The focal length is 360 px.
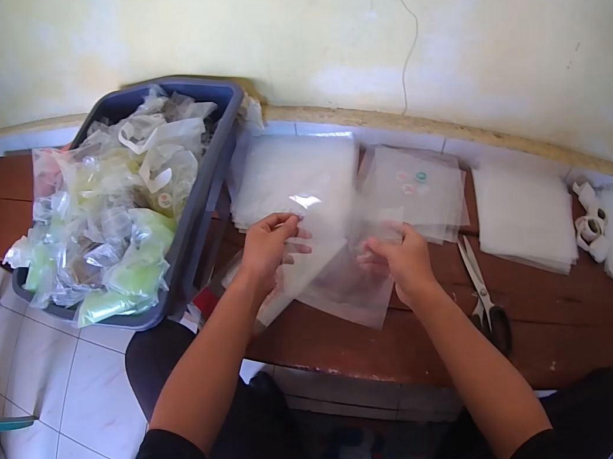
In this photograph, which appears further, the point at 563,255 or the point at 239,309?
the point at 563,255

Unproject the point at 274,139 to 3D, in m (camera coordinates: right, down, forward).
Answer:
(-0.066, -0.187, 0.728)

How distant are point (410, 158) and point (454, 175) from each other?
9.2cm

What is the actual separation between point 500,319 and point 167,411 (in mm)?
512

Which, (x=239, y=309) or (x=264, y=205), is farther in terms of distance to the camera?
(x=264, y=205)

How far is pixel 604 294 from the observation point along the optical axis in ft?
1.668

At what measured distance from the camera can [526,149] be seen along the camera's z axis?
2.086 ft

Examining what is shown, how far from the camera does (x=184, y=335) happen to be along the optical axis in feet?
1.641

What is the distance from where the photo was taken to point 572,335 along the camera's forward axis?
1.580 ft

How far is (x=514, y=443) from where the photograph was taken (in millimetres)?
293

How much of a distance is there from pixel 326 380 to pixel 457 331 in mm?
489

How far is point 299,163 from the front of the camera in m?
0.697

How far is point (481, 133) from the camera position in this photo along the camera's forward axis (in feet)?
2.145

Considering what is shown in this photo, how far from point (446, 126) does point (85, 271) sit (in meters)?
0.686

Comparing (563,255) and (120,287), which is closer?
(120,287)

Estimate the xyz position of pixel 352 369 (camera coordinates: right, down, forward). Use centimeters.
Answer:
(6.9, 21.2, 51.4)

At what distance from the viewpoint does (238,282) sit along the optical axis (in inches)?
17.55

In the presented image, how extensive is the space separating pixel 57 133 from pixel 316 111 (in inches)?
29.52

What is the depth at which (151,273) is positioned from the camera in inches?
17.70

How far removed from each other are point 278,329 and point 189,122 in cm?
38.9

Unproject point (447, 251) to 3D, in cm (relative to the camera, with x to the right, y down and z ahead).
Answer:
(24.4, 3.5, 59.1)
